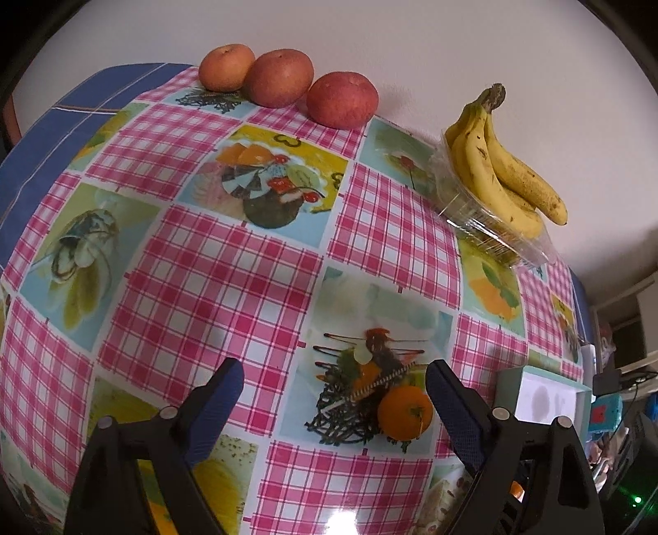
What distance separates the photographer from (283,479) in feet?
0.40

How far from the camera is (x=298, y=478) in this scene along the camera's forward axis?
0.404ft

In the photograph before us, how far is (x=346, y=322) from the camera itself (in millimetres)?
168

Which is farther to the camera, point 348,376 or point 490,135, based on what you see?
point 490,135

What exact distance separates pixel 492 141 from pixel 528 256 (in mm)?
133

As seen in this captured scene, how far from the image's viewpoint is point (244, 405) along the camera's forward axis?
130mm

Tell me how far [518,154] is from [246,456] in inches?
18.47

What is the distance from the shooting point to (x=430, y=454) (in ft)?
0.51

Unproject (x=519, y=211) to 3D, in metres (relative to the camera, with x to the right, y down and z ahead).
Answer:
(0.193, -0.080, 0.200)

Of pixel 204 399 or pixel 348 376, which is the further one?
pixel 348 376

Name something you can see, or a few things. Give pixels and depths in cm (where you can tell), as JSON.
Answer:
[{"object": "white tray", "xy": [546, 397]}, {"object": "orange", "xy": [404, 413], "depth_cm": 13.3}]

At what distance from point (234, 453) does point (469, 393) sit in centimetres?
12.9

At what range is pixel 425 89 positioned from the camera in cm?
24.2

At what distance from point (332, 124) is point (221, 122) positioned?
11.9cm

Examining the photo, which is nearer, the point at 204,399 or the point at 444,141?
the point at 204,399

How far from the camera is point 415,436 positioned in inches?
5.20

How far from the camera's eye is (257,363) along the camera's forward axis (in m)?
0.14

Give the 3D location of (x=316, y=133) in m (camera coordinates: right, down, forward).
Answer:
(-0.018, -0.166, 0.234)
